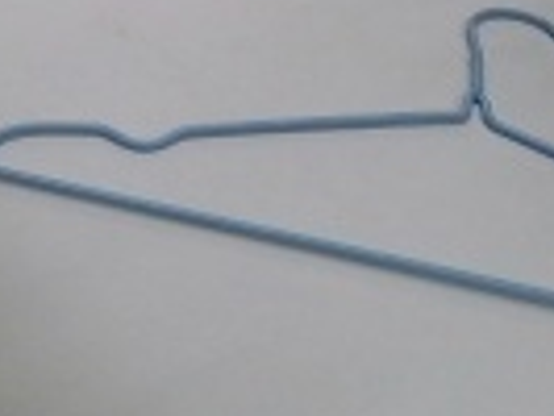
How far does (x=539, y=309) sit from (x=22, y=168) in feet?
0.66

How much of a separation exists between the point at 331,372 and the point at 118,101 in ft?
0.52

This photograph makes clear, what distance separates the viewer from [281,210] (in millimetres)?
362

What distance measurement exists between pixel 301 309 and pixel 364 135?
0.346ft

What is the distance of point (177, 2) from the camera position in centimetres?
45.9

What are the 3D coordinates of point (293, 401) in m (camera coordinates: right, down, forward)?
(0.004, 0.062, 0.300)

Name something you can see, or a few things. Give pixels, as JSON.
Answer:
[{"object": "hanger", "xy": [285, 235]}]

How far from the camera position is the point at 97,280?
32.3cm

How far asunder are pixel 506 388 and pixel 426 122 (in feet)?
0.45

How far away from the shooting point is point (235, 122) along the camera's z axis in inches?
15.62

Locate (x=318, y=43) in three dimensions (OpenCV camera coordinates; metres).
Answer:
(0.019, -0.081, 0.447)

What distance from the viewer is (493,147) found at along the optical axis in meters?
0.41

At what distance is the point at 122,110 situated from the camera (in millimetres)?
391

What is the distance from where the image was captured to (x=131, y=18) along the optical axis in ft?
1.45

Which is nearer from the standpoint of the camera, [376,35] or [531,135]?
[531,135]

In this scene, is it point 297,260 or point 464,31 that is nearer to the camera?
point 297,260

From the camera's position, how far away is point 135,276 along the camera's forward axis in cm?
32.6
